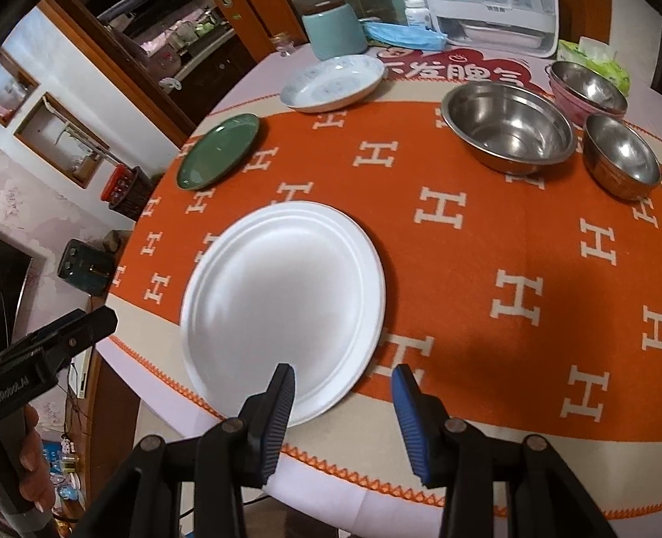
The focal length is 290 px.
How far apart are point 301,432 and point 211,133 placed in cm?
51.9

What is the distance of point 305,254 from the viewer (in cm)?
28.1

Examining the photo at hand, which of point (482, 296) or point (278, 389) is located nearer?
point (278, 389)

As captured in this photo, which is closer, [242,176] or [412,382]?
[412,382]

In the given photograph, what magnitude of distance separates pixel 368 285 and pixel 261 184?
0.221 m

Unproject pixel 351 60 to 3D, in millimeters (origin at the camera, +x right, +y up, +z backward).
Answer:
(32, 382, -410)

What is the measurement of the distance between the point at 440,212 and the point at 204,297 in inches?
10.54

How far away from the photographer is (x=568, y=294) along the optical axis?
0.181 meters

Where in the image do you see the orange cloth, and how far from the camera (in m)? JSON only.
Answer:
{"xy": [503, 237], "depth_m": 0.223}

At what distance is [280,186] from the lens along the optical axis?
0.347 metres

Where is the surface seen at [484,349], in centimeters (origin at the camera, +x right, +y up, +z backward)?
(12.1, -6.1, -19.3)

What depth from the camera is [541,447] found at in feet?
0.174

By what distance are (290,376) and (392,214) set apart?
0.675ft

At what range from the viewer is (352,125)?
355 millimetres

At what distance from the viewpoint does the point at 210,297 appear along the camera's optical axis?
0.302 meters

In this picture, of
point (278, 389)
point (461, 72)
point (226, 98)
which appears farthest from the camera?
point (226, 98)

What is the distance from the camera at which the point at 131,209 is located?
1.157m

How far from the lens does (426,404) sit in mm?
83
